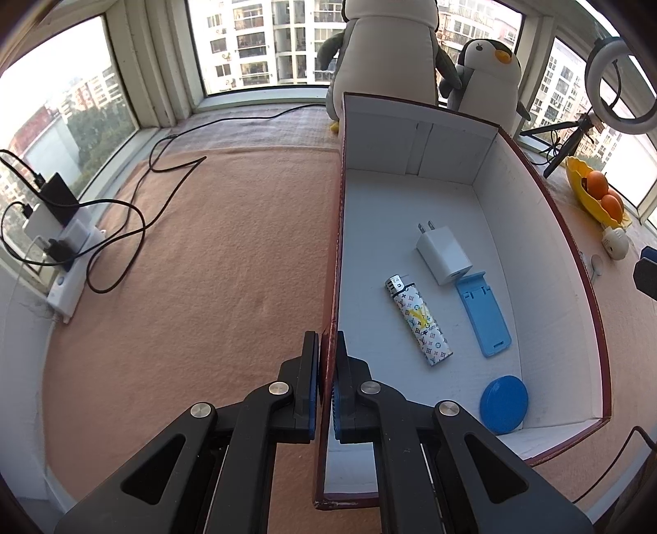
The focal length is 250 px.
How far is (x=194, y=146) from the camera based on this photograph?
13.54 inches

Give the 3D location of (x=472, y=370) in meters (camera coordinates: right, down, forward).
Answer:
(0.126, 0.082, 0.176)

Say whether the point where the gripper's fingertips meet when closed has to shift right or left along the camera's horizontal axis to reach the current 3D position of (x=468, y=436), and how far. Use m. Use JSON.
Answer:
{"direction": "right", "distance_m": 0.042}

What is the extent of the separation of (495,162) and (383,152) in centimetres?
13.9

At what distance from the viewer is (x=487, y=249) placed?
23.7 cm

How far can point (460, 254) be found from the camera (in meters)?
0.205

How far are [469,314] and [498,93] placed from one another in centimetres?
35.9

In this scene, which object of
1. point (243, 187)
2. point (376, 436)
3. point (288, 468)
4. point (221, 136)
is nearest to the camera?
point (376, 436)

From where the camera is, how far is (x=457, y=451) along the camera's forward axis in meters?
0.047

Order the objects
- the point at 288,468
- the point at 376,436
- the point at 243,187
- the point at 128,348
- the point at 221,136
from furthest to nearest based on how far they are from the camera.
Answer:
1. the point at 221,136
2. the point at 243,187
3. the point at 128,348
4. the point at 288,468
5. the point at 376,436

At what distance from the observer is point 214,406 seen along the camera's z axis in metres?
0.164

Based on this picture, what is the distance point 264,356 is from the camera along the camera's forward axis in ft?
0.608

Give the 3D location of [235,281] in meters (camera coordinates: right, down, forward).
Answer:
(-0.079, 0.007, 0.217)

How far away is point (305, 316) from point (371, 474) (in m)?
0.138

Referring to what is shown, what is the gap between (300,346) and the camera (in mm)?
190

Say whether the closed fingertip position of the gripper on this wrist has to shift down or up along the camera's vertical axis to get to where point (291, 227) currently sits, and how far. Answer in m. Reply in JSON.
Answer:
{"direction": "up", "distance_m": 0.080}

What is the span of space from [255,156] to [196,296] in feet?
0.692

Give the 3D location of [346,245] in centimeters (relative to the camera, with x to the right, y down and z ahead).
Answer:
(2.1, -2.6, 23.4)

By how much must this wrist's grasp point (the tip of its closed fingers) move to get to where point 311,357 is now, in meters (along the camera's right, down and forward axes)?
(-0.004, -0.003, -0.039)

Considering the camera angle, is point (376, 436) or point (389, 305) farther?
point (389, 305)

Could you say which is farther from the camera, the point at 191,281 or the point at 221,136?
the point at 221,136

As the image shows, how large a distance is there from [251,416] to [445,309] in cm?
19.0

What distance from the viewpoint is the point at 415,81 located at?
26.6 cm

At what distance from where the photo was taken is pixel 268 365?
0.597 ft

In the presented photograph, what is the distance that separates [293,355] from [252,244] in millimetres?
114

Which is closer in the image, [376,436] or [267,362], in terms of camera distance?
[376,436]

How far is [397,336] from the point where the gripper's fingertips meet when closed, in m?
0.088
